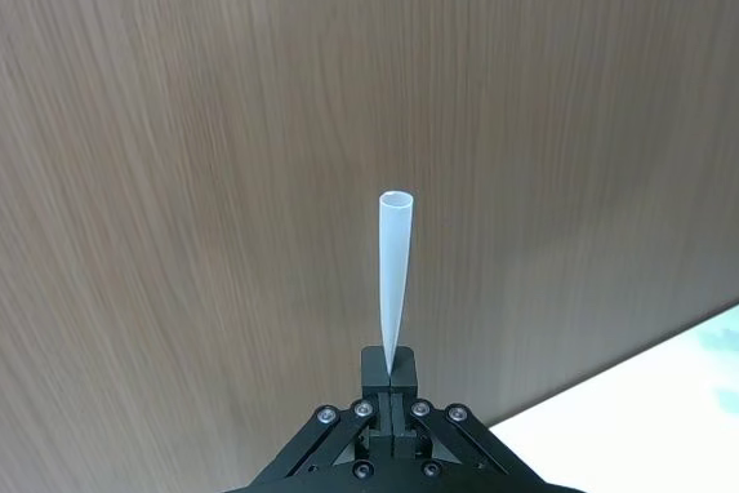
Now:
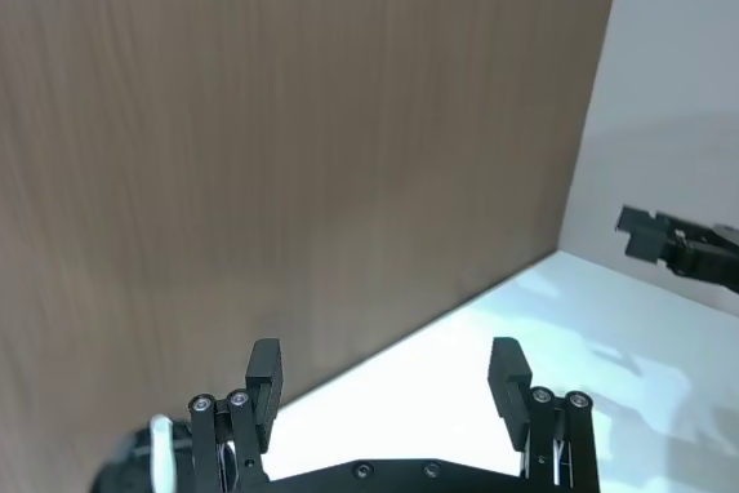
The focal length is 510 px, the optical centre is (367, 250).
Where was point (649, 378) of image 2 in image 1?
out of view
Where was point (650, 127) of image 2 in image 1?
out of view
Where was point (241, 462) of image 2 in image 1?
on the gripper
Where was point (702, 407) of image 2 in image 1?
out of view
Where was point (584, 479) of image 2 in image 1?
on the gripper
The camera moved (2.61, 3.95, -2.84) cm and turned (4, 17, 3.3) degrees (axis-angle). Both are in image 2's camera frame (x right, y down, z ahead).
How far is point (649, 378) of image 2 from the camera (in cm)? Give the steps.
Match in image 1: out of view, so can't triangulate
Depth by eye ≈ 66.3 cm
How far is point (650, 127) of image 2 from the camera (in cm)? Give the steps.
Match in image 1: out of view, so can't triangulate
Depth by eye ≈ 77.3 cm
